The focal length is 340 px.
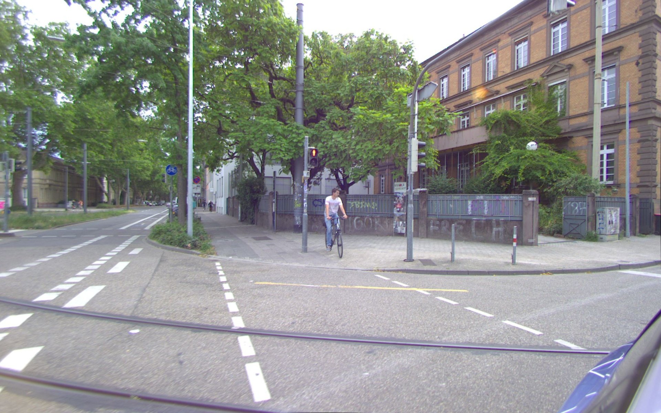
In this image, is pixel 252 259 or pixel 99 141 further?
pixel 99 141

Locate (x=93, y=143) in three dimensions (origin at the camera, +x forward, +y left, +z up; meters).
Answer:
(40.00, 27.28, 6.68)

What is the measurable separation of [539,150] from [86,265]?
21615mm

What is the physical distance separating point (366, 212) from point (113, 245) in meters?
9.88

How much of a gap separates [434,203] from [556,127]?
1455 centimetres

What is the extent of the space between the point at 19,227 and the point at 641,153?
3320 cm

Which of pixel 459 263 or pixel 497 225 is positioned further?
pixel 497 225

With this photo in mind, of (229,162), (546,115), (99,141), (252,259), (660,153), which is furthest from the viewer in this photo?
(99,141)

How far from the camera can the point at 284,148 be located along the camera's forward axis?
570 inches

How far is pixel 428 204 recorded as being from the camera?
1377 cm

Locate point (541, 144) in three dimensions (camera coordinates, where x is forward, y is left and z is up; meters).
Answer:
(21.61, -13.59, 3.56)

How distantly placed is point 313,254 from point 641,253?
35.4ft

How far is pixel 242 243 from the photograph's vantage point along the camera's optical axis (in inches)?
493

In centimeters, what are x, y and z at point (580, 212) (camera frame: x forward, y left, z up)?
(1467, -1090, -42)

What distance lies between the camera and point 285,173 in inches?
592

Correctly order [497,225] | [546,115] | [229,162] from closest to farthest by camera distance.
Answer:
[497,225] < [546,115] < [229,162]

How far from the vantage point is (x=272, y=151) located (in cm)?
1409

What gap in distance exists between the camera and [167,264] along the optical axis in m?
8.68

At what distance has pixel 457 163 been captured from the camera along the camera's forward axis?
30.9 meters

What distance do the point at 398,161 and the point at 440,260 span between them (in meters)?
4.71

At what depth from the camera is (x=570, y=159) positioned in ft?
64.1

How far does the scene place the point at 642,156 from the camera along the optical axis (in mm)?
18321

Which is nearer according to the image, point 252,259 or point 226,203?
point 252,259
